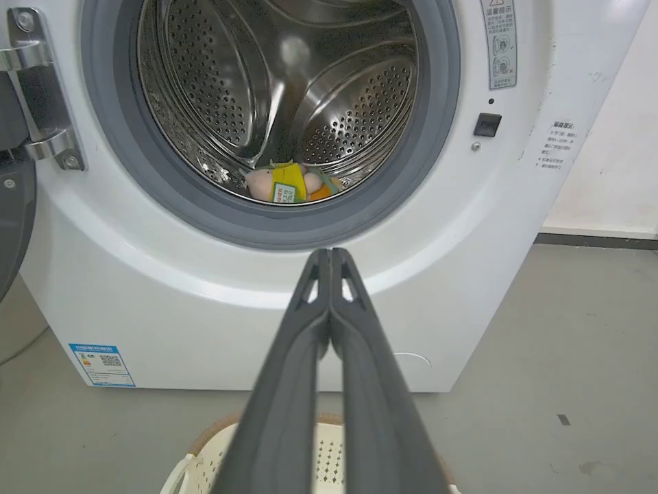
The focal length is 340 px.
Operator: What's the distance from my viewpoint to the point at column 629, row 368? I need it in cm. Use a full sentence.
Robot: The distance from the camera to the point at column 629, row 368 is 69 cm.
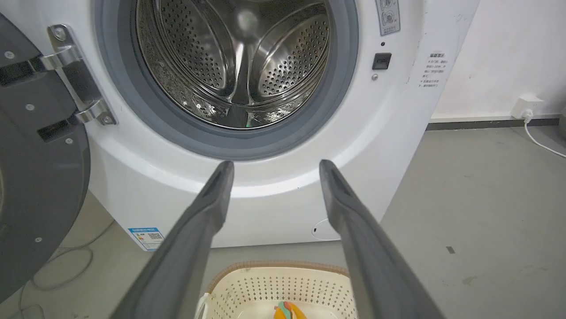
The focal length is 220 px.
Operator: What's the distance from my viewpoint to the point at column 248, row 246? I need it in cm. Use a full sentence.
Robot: The distance from the camera to the point at column 248, row 246 is 59 cm.
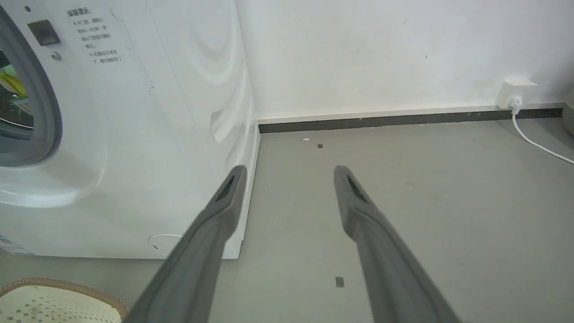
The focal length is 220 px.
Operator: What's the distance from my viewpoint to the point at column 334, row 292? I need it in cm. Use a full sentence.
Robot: The distance from the camera to the point at column 334, row 292 is 44 cm.
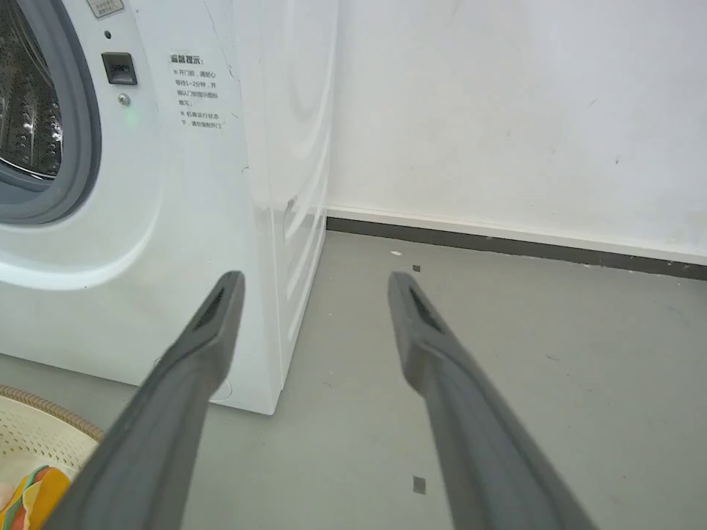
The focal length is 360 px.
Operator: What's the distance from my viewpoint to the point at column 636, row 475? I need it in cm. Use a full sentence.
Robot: The distance from the camera to the point at column 636, row 475 is 54 cm.
